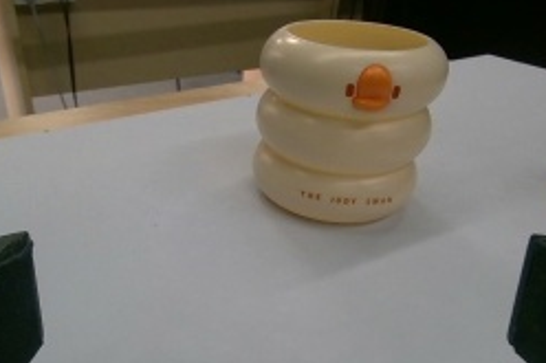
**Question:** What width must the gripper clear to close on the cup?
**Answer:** I'd estimate 3.9 inches.

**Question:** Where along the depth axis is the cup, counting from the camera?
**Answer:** About 9.9 inches.

